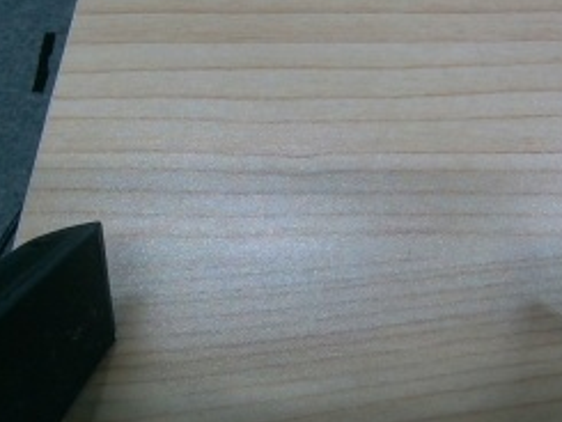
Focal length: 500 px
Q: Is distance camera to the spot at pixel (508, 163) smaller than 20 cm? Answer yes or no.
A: Yes.
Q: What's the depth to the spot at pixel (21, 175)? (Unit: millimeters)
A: 873
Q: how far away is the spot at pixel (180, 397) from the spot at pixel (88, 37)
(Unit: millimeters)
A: 96
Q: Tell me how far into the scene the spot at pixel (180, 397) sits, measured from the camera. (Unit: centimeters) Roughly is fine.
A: 9
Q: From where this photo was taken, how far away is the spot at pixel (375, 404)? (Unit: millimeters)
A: 92
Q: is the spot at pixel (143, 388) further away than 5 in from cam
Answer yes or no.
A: No.
